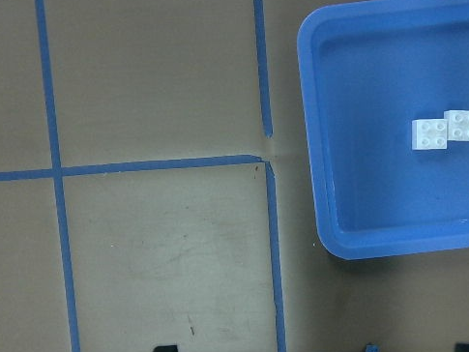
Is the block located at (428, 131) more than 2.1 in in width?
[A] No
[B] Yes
[A] No
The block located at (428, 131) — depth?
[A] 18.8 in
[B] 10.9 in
[A] 18.8 in
